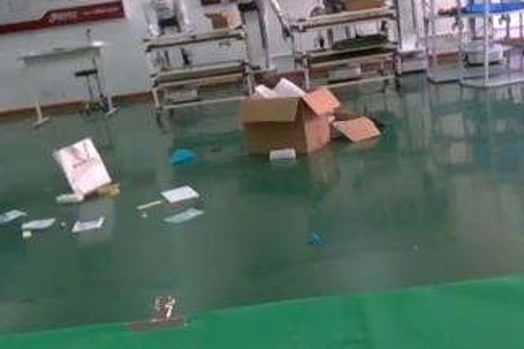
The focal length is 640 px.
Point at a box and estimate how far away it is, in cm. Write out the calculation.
Position in the image: (277, 123)
Edge pixels: (244, 128), (329, 119)
Size in the image = √((329 - 244)² + (128 - 119)²) = 85 px
Actual size ≈ 59.2 cm
Depth = focal length × actual size / size in the image = 640 × 59.2 / 85 = 445.7 cm
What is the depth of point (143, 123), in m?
6.087
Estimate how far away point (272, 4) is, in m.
6.506
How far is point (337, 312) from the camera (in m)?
0.732
